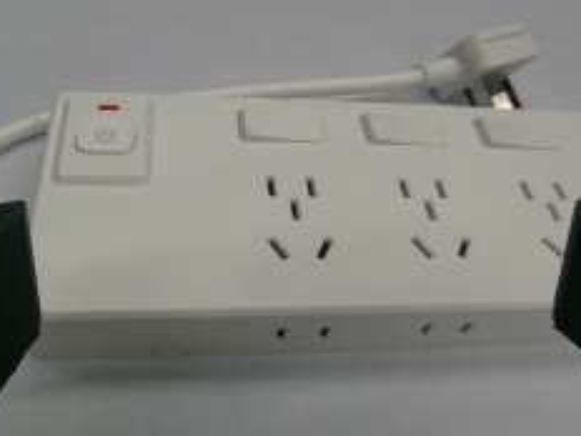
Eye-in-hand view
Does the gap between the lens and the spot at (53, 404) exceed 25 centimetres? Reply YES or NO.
NO
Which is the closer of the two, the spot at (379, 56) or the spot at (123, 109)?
The spot at (123, 109)
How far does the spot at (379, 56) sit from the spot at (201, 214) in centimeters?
14.9 centimetres
